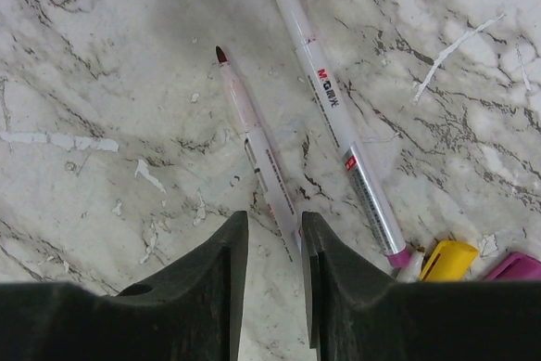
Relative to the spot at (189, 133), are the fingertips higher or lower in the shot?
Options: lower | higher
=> lower
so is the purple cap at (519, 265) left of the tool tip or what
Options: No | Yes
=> No
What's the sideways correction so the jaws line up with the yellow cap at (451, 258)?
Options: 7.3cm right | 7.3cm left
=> 7.3cm right
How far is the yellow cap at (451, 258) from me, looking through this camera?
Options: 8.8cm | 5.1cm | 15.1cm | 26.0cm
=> 15.1cm
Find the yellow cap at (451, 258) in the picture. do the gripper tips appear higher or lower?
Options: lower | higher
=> higher
